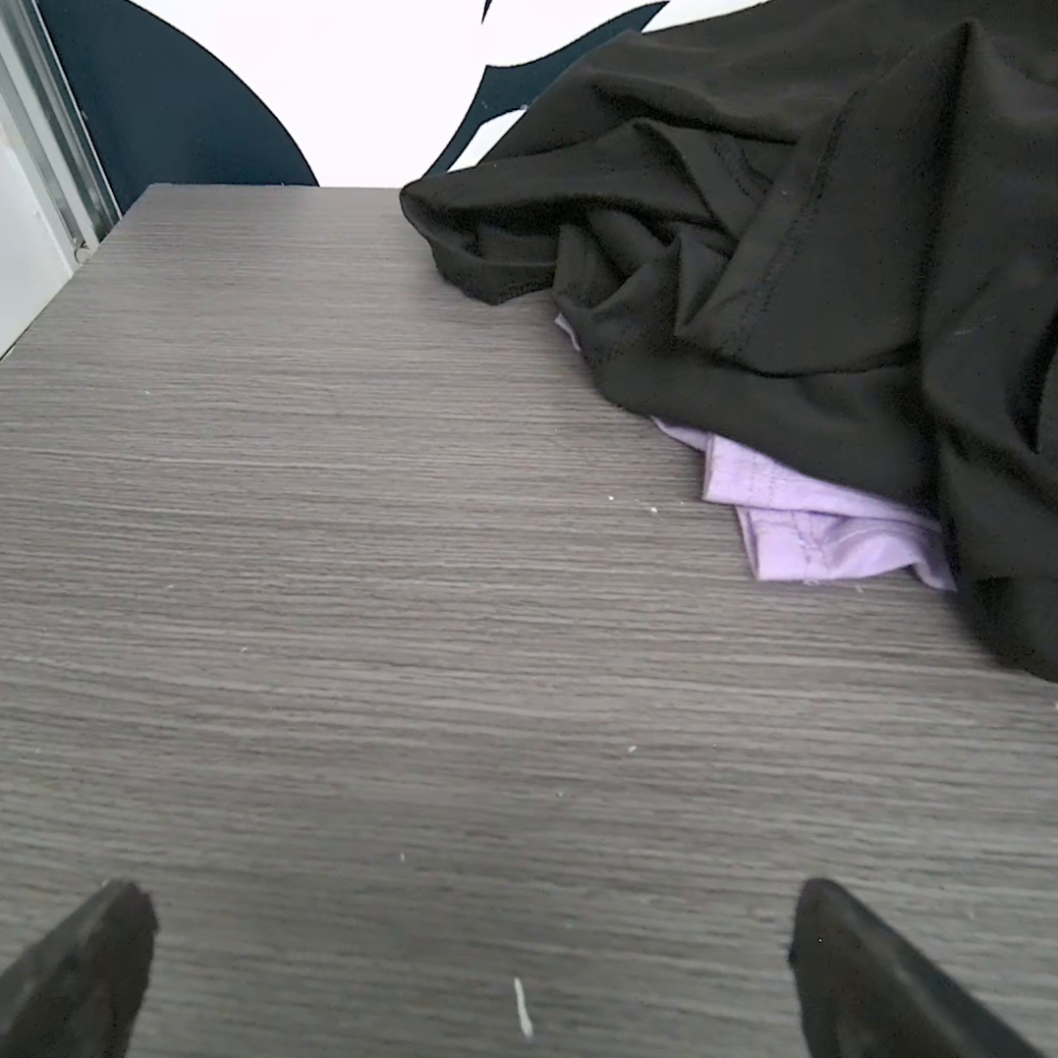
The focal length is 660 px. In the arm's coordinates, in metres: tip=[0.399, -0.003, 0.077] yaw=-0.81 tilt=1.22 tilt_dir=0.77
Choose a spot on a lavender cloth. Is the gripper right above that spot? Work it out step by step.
Lavender cloth: at (821, 529)
Going straight down, the gripper lands at: (463, 1022)
Offset right in the image ≈ 0.117 m
Offset up in the image ≈ 0.119 m
Image right, in the arm's axes = (cos(yaw), sin(yaw)) = (cos(-0.81), sin(-0.81)) = (0.689, -0.724)
Image up, in the arm's axes = (-sin(yaw), cos(yaw)) = (0.724, 0.689)
Move = offset right × image right + offset up × image up = 0.117 × (0.689, -0.724) + 0.119 × (0.724, 0.689) = (0.167, -0.003) m
Goal = tip + move = (0.399, -0.003) + (0.167, -0.003) = (0.566, -0.006) m
Distance to move = √(0.167² + (-0.003)²) = 0.167 m
Lined up (within 0.02 m)? 0.167 ≥ 0.02, so no
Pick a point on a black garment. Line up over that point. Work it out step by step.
Black garment: at (965, 239)
Going straight down, the gripper lands at: (463, 1022)
Offset right in the image ≈ 0.143 m
Offset up in the image ≈ 0.151 m
Image right, in the arm's axes = (cos(yaw), sin(yaw)) = (cos(-0.81), sin(-0.81)) = (0.689, -0.724)
Image up, in the arm's axes = (-sin(yaw), cos(yaw)) = (0.724, 0.689)
Move = offset right × image right + offset up × image up = 0.143 × (0.689, -0.724) + 0.151 × (0.724, 0.689) = (0.208, 0.001) m
Goal = tip + move = (0.399, -0.003) + (0.208, 0.001) = (0.607, -0.002) m
Distance to move = √(0.208² + 0.001²) = 0.208 m
Lined up before the move (within 0.02 m)? 0.208 ≥ 0.02, so no
